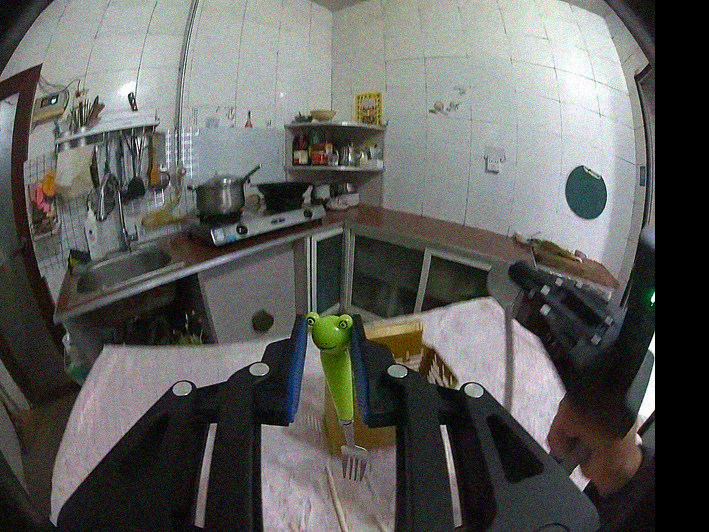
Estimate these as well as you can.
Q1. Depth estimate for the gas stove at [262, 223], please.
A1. Around 113.3 cm.

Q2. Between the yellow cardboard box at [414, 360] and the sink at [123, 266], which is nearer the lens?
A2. The yellow cardboard box.

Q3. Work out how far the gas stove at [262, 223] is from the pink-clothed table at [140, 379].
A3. Around 88.8 cm.

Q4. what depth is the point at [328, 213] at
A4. Around 166.8 cm.

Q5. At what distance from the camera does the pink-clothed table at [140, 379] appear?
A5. Around 33.9 cm.

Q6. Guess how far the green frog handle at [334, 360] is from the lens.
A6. Around 12.2 cm.

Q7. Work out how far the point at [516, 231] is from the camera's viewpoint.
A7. Around 129.3 cm.

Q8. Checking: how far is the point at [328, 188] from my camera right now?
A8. Around 192.7 cm.

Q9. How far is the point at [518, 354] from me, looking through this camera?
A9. Around 41.6 cm.

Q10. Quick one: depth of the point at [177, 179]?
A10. Around 115.3 cm.

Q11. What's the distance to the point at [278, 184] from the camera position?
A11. Around 132.4 cm.

